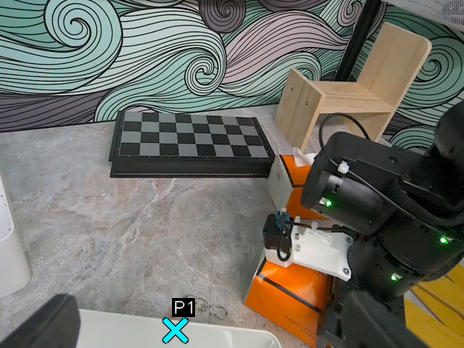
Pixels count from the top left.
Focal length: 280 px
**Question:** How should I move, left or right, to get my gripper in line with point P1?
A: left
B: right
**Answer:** A: left

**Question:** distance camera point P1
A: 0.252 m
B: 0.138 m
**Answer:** A: 0.252 m

